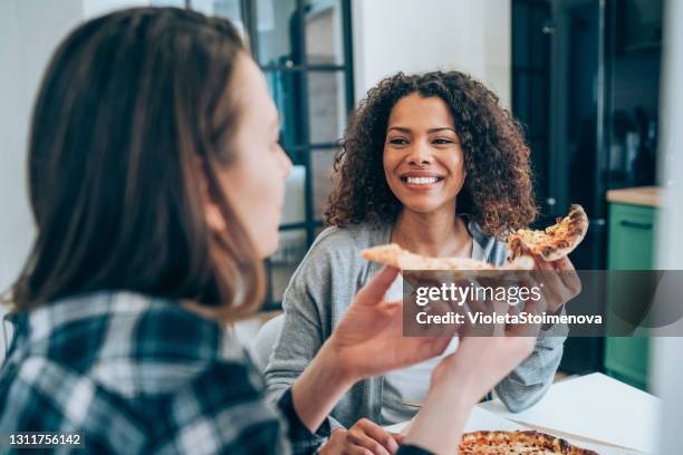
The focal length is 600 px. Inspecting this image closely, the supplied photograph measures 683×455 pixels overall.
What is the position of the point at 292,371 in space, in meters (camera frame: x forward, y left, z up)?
(1.12, 0.09, -0.27)

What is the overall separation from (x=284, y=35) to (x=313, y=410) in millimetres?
2715

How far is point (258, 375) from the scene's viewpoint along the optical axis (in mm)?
557

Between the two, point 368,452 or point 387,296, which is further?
point 387,296

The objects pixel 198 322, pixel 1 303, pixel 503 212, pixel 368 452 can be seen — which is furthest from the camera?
pixel 503 212

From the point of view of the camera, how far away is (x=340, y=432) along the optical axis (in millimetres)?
932

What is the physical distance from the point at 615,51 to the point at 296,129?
163 cm

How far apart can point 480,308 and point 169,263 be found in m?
0.37

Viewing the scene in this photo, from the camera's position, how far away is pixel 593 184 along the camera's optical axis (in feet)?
8.59

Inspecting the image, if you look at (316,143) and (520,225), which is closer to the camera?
(520,225)

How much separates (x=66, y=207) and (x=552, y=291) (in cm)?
68

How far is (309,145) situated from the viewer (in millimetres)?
3297

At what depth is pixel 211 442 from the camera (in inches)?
19.3

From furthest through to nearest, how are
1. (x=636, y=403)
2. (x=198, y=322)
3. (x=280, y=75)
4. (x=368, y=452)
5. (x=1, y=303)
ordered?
(x=280, y=75), (x=636, y=403), (x=368, y=452), (x=1, y=303), (x=198, y=322)

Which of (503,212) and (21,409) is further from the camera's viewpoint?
(503,212)

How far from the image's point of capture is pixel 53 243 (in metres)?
0.56

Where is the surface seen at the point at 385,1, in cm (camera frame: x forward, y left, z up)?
(311, -23, 117)

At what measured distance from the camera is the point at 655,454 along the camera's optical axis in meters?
0.37

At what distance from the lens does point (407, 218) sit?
4.47ft

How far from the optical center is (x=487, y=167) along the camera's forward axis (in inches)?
54.1

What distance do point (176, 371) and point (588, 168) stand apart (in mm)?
2496

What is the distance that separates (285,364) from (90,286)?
25.1 inches

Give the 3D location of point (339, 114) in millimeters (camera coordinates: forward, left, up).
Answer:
(3336, 9, 630)
